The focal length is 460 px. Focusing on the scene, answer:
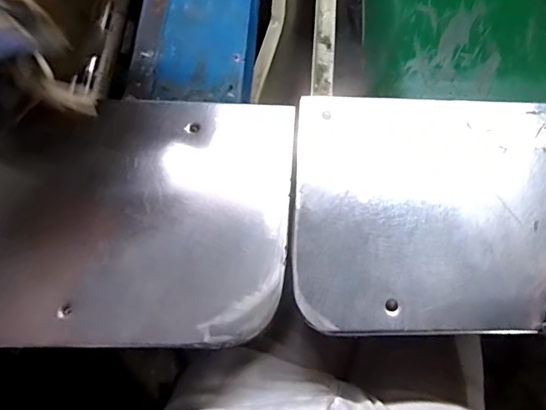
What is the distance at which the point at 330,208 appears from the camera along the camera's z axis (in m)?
0.457

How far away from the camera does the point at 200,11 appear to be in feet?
1.807

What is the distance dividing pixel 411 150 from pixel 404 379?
285 millimetres

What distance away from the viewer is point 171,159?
0.493 meters

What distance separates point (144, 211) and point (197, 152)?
0.074m

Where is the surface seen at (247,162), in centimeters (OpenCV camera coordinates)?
(-2.3, -4.5, 48.7)

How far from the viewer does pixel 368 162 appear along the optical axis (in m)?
0.462

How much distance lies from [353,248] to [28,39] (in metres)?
0.306

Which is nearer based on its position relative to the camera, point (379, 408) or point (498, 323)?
point (498, 323)

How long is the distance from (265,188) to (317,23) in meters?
0.321

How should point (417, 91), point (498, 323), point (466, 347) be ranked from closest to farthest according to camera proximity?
point (498, 323)
point (417, 91)
point (466, 347)

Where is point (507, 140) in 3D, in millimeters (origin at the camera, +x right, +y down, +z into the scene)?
(245, -66, 447)

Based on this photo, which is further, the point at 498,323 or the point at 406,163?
the point at 406,163

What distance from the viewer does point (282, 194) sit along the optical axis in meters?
0.473

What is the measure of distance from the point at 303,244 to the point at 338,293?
56mm

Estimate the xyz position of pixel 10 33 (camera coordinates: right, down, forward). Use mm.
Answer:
(-172, -117, 341)

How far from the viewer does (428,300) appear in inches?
16.73

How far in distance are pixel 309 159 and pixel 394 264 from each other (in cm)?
13.5

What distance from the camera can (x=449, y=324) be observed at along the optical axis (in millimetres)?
417

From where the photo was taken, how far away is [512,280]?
1.359ft

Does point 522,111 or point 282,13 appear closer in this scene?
point 522,111

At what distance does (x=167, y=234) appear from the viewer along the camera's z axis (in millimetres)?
477

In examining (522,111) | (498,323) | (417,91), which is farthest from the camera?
(417,91)
